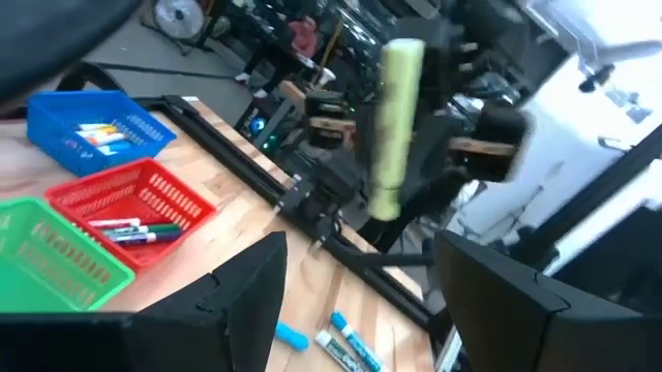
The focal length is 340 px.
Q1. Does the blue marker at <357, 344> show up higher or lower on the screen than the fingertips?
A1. lower

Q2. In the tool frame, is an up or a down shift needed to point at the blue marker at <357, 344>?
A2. down

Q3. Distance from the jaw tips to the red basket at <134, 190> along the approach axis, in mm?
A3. around 311 mm

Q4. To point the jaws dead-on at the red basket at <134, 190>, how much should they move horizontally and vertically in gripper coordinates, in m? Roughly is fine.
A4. left: 0.27 m; down: 0.09 m

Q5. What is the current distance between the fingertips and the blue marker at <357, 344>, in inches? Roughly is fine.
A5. around 17 in

